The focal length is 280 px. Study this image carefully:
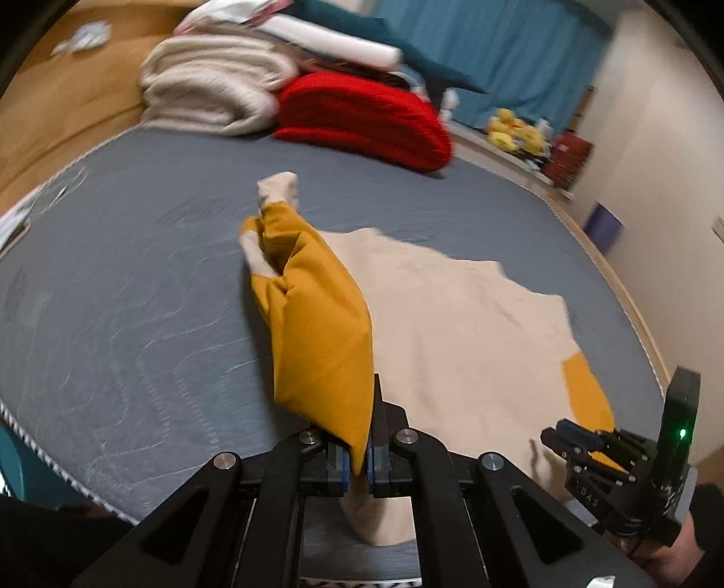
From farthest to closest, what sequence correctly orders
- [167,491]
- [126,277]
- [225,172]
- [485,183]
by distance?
[485,183] > [225,172] > [126,277] > [167,491]

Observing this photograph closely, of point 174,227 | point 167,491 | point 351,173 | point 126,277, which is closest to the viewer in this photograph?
point 167,491

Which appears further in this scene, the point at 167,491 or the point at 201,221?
the point at 201,221

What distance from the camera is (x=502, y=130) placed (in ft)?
3.716

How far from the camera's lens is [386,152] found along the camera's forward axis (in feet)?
2.599

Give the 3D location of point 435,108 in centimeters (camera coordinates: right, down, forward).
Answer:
(28.3, -73.7, 82.2)

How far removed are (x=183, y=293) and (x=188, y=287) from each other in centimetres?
1.2

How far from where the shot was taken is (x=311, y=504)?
20.3cm

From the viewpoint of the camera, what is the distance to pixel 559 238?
0.937 m

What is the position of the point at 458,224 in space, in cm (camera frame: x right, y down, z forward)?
(25.2, -20.7, 65.7)

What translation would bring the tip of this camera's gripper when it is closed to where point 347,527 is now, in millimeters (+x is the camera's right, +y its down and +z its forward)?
(-11, 166, 63)

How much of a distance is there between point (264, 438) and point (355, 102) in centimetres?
82.6

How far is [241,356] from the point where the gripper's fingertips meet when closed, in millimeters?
202

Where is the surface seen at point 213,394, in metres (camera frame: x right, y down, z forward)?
(-0.149, 0.090, 0.246)

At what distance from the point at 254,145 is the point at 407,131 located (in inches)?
18.16

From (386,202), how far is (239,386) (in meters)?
0.518

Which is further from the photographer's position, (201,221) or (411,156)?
(411,156)

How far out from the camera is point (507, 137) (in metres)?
1.094

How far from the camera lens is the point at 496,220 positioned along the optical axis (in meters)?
0.778

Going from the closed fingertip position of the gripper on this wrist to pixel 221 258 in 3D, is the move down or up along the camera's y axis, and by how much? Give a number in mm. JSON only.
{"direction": "up", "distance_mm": 105}

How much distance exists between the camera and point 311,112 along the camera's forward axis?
2.233ft

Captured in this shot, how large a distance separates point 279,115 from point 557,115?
6.464 feet

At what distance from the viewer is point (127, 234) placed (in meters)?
0.348

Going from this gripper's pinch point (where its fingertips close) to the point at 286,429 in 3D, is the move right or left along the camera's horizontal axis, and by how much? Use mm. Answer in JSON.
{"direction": "left", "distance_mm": 72}

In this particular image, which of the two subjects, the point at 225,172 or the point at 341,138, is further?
the point at 341,138

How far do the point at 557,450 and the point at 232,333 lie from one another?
36.1 centimetres

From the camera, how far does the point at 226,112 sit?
2.113 ft
